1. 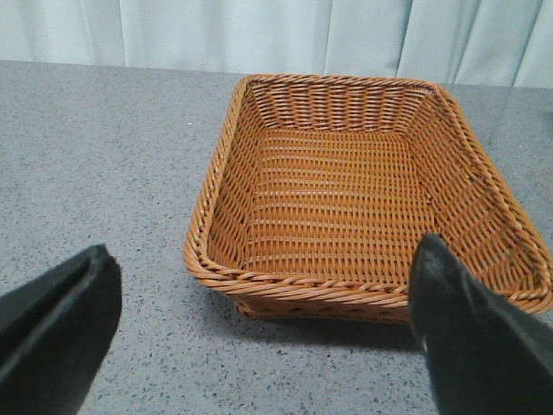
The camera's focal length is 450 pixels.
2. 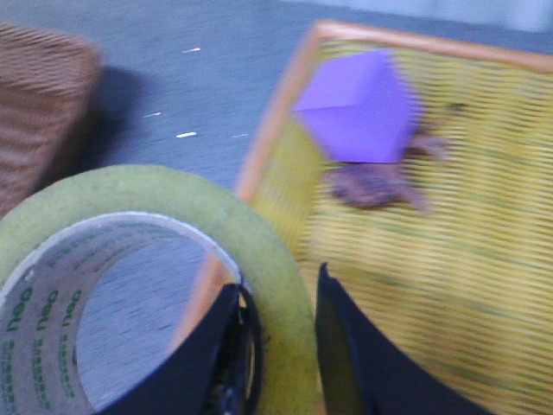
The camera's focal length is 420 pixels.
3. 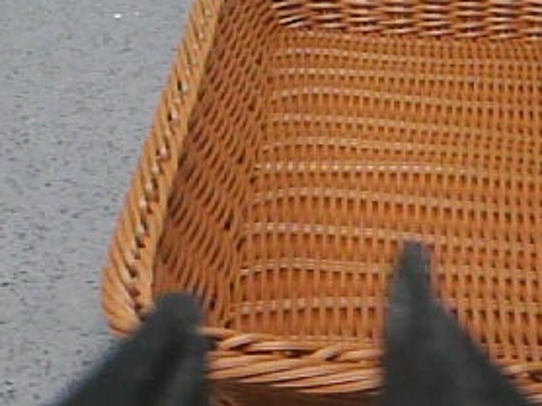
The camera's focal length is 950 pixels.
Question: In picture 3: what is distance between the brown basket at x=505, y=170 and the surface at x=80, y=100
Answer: Around 8.5 in

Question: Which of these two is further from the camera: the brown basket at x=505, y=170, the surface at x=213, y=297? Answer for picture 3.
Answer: The brown basket at x=505, y=170

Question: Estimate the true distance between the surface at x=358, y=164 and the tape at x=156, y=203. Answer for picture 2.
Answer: Around 9.2 in

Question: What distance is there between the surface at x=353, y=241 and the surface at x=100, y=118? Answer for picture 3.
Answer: Around 6.2 in

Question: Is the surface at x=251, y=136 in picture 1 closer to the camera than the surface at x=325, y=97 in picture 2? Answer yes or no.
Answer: No

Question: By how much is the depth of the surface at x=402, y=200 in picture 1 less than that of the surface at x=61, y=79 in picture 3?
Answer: 3.0 in

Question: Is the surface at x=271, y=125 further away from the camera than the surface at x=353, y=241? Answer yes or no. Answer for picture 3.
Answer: Yes

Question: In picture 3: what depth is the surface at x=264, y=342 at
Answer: Around 10.8 in

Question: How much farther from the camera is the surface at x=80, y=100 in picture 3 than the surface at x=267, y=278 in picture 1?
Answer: 8.8 in

